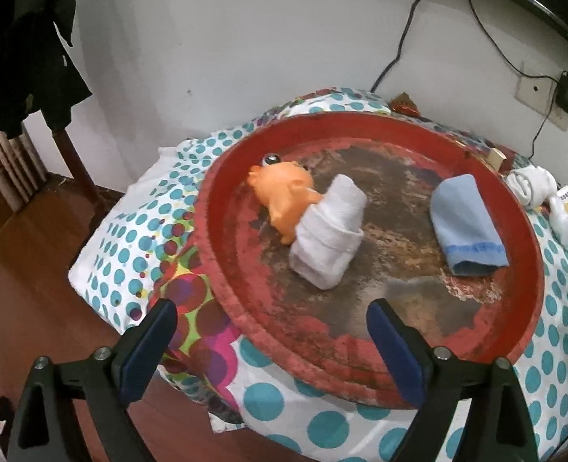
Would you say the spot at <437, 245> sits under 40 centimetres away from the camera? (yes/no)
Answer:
Yes.
